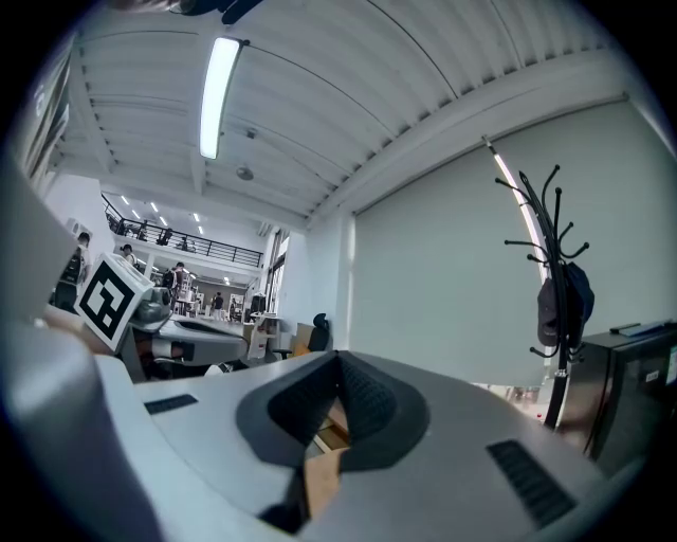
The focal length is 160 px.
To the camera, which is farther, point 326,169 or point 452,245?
point 326,169

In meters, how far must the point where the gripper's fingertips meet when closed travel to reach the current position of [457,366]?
1.30

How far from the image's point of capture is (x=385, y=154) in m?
1.53

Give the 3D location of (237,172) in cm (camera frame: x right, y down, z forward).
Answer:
(-116.5, -112.2, 145.5)

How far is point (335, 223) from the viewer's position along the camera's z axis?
228.6cm

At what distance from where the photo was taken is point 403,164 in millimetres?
1463

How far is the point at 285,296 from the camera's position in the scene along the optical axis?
346.0 cm

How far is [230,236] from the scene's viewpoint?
15.806 ft

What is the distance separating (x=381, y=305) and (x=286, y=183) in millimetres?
2191

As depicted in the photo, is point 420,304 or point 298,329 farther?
point 298,329

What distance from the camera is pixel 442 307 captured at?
1090 millimetres

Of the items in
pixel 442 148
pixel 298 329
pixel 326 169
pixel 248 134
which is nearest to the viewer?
pixel 442 148

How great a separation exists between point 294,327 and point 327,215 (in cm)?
204.3

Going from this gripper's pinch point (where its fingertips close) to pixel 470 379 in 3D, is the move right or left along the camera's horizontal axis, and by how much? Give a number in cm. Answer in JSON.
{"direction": "right", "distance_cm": 88.9}

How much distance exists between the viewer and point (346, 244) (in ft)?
6.99

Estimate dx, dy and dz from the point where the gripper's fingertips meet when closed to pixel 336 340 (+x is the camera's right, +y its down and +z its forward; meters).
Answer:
(-0.034, 0.748, 1.651)

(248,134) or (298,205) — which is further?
(298,205)

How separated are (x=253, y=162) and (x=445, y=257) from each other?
8.276 feet

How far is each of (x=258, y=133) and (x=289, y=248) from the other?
2.81 metres

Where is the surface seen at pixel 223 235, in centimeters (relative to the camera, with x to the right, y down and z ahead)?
(-400.1, -121.8, 470.4)

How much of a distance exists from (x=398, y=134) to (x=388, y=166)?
38.2 centimetres

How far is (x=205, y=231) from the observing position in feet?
15.75

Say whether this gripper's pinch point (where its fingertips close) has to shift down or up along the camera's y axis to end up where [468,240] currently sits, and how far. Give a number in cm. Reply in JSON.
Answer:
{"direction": "up", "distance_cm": 28.4}

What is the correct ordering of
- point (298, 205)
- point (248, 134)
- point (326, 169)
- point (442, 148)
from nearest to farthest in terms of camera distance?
point (442, 148)
point (248, 134)
point (326, 169)
point (298, 205)

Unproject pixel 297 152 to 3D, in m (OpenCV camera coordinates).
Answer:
(-0.526, -1.455, 1.673)

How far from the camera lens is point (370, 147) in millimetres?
1574

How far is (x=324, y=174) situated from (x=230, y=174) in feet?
4.79
